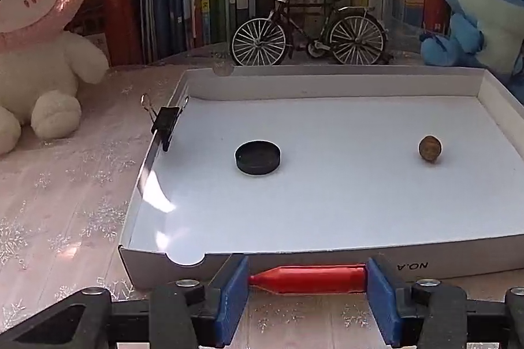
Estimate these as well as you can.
If an object sitting exactly at the photo's centre swapped places with the black binder clip, which way would that object move, right or left?
Left.
One statement says the pink bunny plush is right of the image centre; another says it is left. Which should be accepted, the first or the second?
The second.
Would the NumPy slice img[:, :img.shape[1] // 2] include the black binder clip?
Yes.
Wiping the photo from its left edge toward its right edge, which gets reached sooner, the model bicycle or the pink bunny plush?
The pink bunny plush.
Which direction, right or left, should a viewer glance to move from the brown nut near x=430, y=147 over to the model bicycle in this picture?
Left.
Hooking the brown nut near x=430, y=147 and towing it leftward across the picture would take it which way, toward the centre or away from the centre?
Toward the centre.
